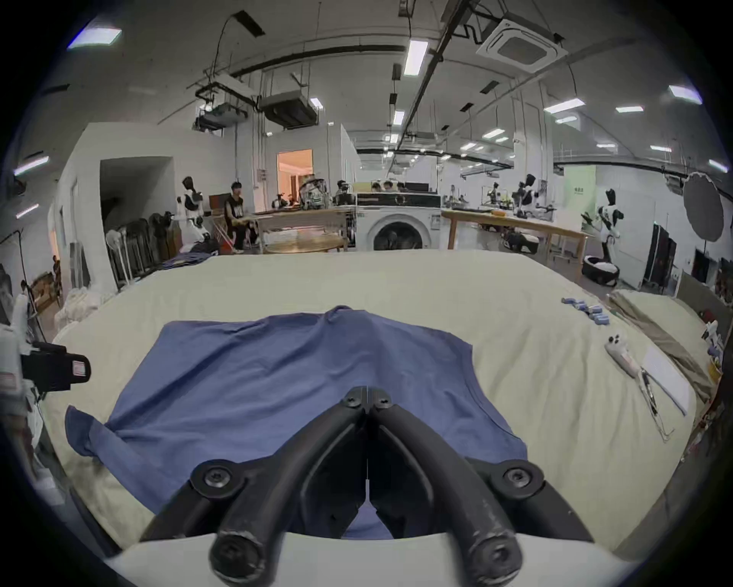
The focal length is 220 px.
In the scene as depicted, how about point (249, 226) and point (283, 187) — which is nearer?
point (249, 226)

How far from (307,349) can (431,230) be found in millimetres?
1309

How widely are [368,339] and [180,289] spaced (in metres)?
0.722

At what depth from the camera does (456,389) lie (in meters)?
0.274

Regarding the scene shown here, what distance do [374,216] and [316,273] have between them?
0.838 m

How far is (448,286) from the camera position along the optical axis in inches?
23.96

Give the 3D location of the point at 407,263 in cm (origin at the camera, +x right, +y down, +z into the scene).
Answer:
(15.5, -11.6, 81.2)

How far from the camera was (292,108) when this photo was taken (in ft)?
12.191

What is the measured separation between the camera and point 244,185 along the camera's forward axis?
4.959 m

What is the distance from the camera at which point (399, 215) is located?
4.525 ft

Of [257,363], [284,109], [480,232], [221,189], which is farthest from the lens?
[480,232]

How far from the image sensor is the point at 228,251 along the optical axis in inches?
144.03

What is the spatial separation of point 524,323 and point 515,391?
224 mm

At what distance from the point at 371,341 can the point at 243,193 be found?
21.304 feet

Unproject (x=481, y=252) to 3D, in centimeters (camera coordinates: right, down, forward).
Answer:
(57.7, -20.7, 98.5)

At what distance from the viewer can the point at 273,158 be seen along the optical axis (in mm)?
5284

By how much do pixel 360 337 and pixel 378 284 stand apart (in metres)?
0.295

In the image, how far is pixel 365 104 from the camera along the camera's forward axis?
20.423 ft

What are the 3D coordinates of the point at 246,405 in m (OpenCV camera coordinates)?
(-0.168, 0.157, 0.248)

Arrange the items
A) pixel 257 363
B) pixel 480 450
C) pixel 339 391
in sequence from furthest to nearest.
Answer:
pixel 257 363 > pixel 339 391 > pixel 480 450

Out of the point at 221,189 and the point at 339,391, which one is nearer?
the point at 339,391

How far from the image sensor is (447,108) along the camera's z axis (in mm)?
6107

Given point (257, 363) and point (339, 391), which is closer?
point (339, 391)
